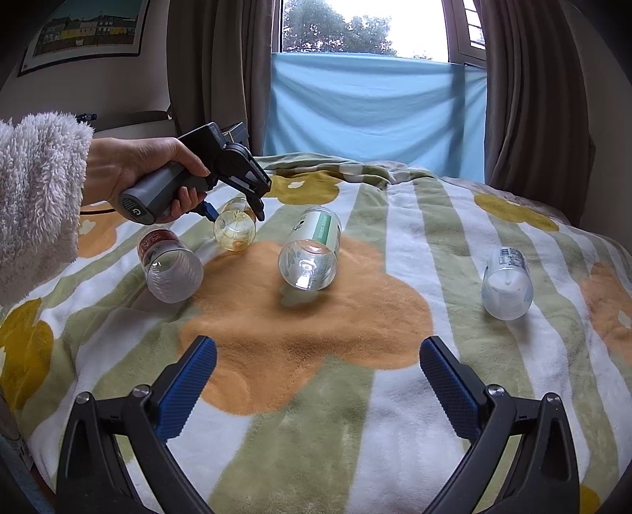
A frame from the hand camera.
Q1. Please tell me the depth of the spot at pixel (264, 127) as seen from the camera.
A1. About 1.000 metres

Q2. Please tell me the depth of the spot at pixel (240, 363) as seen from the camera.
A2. About 0.177 metres

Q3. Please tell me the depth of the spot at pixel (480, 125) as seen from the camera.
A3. About 0.818 metres

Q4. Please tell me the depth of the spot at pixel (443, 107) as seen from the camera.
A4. About 0.829 metres

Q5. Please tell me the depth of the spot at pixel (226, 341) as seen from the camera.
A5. About 0.195 metres

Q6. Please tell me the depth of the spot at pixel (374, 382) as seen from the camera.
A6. About 0.158 metres

